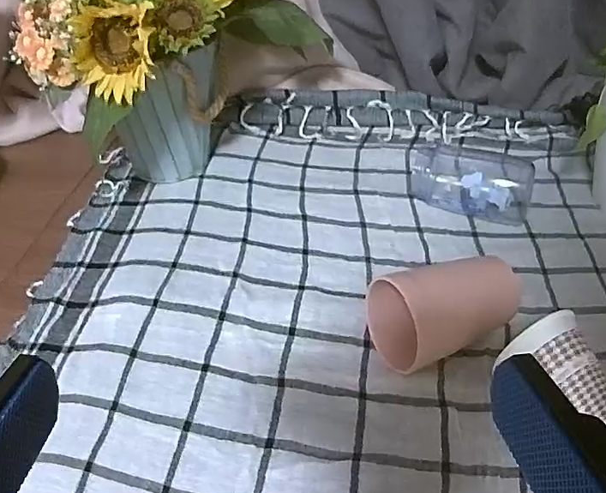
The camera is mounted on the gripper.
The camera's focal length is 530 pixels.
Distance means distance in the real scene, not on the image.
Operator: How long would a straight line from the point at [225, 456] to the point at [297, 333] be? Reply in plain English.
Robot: They're about 12.3 cm apart.
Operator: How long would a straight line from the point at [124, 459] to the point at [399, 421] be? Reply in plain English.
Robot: They're about 19.3 cm apart.
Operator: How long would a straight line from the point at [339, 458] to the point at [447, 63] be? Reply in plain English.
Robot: They're about 49.9 cm apart.
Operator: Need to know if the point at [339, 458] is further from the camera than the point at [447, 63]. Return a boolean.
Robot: False
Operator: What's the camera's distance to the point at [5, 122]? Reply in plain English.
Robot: Maybe 71.5 cm.
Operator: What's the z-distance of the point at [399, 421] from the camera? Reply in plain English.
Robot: Roughly 35.4 cm from the viewpoint.
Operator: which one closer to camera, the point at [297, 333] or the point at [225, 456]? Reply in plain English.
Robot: The closer one is the point at [225, 456].
